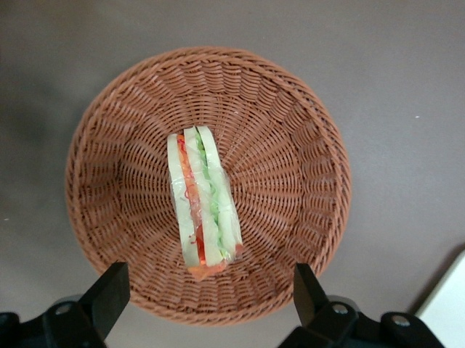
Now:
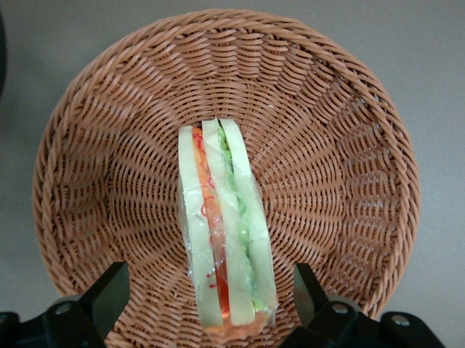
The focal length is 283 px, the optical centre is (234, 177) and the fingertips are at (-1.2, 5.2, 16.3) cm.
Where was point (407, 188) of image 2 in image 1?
[339, 166]
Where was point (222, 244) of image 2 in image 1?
[199, 215]
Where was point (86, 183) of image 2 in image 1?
[102, 183]
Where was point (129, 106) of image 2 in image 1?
[129, 123]
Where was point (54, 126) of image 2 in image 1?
[76, 143]
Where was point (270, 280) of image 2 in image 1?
[232, 236]
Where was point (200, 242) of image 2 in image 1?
[184, 215]
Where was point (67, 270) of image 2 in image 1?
[95, 247]
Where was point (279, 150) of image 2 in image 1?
[245, 146]
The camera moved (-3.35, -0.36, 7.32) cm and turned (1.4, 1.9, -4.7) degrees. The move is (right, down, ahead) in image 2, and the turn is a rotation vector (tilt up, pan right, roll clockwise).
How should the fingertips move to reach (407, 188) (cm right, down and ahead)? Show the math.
Same point in image 1: (339, 166)
Lens distortion: small
Without the rotation = (339, 166) rotated by (-1.4, -1.9, 4.7) degrees = (329, 181)
Shift in x = 329 - 407 = -78 px
Pixels from centre = 329 - 234 = 95 px
Depth = (focal length · move right - pixels from centre · move ahead) / shift = (283 · (-3.35) - 95 · 7.32) / (-78) = (-948.05 - 695.4) / (-78) = -1643.45 / (-78) = 21.1 cm
Right of the camera ≈ 13.1 cm
Down from the camera ≈ 0.8 cm
Offset = (right, down, depth) - fingertips = (13.1, 0.8, 21.1) - (-1.2, 5.2, 16.3) = (14.3, -4.4, 4.8) cm
Would closing now pinch that exact spot? no
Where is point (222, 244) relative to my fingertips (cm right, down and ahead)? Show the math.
Same point in image 1: (199, 215)
Lens distortion: small
Without the rotation = (199, 215) rotated by (-1.4, -1.9, 4.7) degrees = (186, 219)
Shift in x = 186 - 222 = -36 px
Pixels from centre = 186 - 234 = -48 px
Depth = (focal length · move right - pixels from centre · move ahead) / shift = (283 · (-3.35) - (-48) · 7.32) / (-36) = (-948.05 - (-351.36)) / (-36) = -596.69 / (-36) = 16.6 cm
Right of the camera = (x - centre x) · depth / focal length = (222 - 234) · 16.6 / 283 = -0.7 cm
Down from the camera = (y - centre y) · depth / focal length = (244 - 177) · 16.6 / 283 = 3.9 cm
Offset = (right, down, depth) - fingertips = (-0.7, 3.9, 16.6) - (-1.2, 5.2, 16.3) = (0.5, -1.3, 0.3) cm
Would closing now pinch that exact spot? maybe
